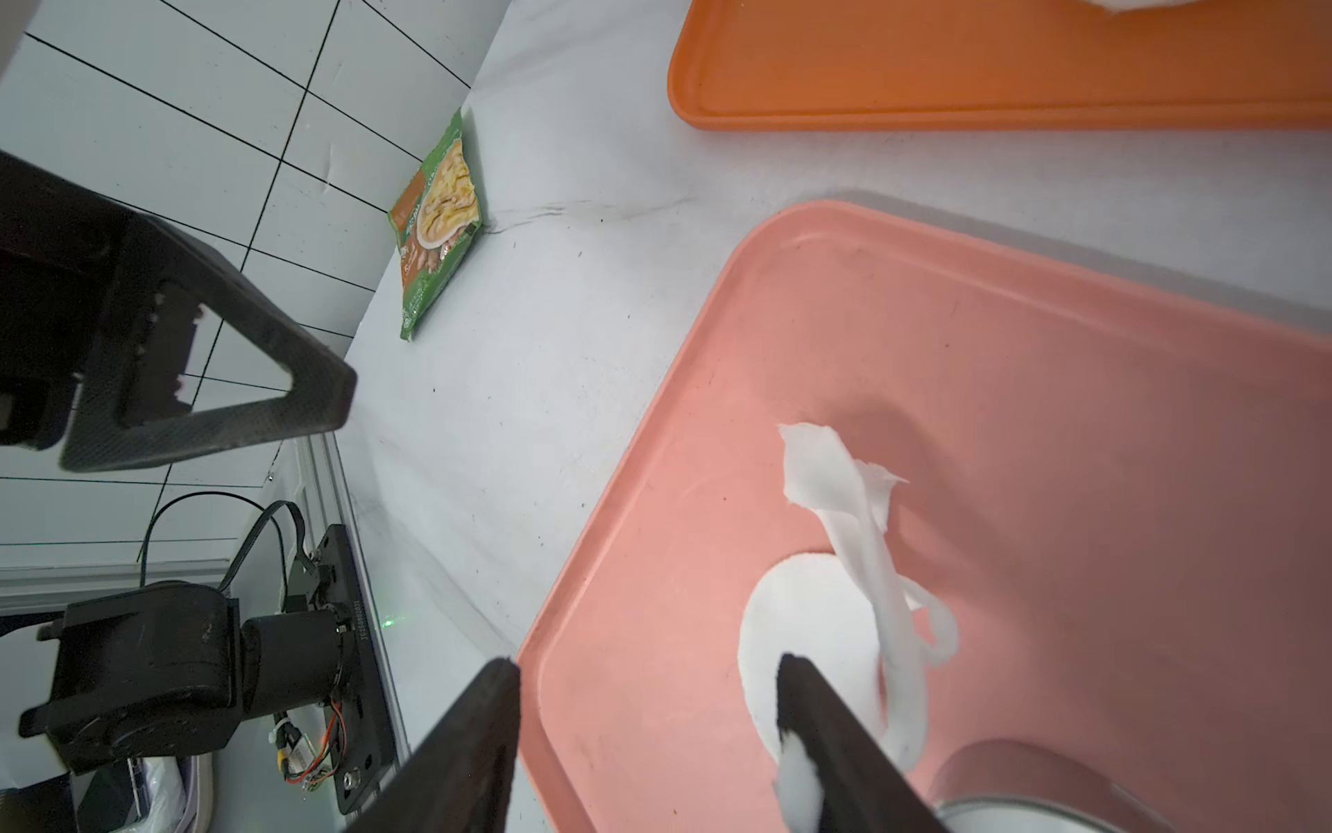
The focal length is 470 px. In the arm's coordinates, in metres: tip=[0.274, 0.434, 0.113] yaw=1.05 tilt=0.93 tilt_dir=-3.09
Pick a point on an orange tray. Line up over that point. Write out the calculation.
Orange tray: pixel (774, 64)
Spot straight below the gripper: (802, 635)
Error right in the image ≈ 0.006 m, after correcting for the viewing angle (in raw pixels, the point is left of the landing spot)
Error up in the image ≈ 0.237 m
Image right, in the arm's axes = (cos(yaw), sin(yaw)) = (cos(1.05), sin(1.05)) = (0.498, 0.867)
Image up, in the arm's axes = (-sin(yaw), cos(yaw)) = (-0.867, 0.498)
Move = error right × image right + error up × image up = 0.006 × (0.498, 0.867) + 0.237 × (-0.867, 0.498) = (-0.202, 0.123) m
New position = tip + move = (0.274, 0.434) + (-0.202, 0.123) = (0.072, 0.557) m
Distance to move = √((-0.202)² + 0.123²) = 0.237 m
Lined up before moving (within 0.02 m)? 0.237 ≥ 0.02, so no
